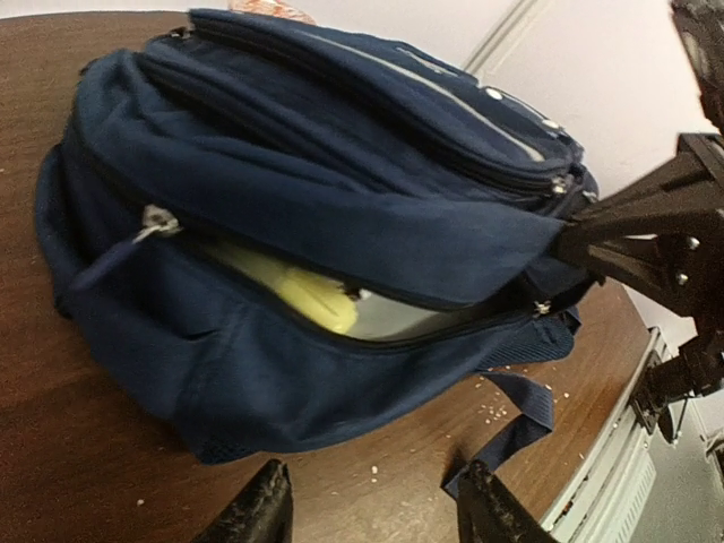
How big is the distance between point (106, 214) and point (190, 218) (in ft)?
0.165

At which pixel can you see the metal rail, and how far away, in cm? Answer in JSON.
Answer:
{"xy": [615, 475], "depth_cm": 33.6}

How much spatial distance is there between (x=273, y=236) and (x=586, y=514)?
0.387 metres

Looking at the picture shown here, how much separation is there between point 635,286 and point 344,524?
0.673ft

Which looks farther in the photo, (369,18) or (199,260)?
(369,18)

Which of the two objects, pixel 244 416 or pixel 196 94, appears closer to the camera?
pixel 196 94

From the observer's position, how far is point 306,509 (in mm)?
191

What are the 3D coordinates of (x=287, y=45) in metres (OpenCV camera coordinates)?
(-0.030, -0.084, 0.115)

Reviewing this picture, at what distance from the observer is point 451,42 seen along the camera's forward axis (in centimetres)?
71.5

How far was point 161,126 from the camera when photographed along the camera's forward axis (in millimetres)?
111

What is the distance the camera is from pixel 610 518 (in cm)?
29.7

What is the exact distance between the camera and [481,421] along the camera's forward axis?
0.286 meters

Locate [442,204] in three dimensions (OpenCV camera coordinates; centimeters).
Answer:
(2.1, -2.3, 11.0)

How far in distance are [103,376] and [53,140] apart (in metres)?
0.200

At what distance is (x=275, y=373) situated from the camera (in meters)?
0.137

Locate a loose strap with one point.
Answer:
(515, 424)

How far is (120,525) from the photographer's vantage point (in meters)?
0.137

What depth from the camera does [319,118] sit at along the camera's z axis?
0.112 meters
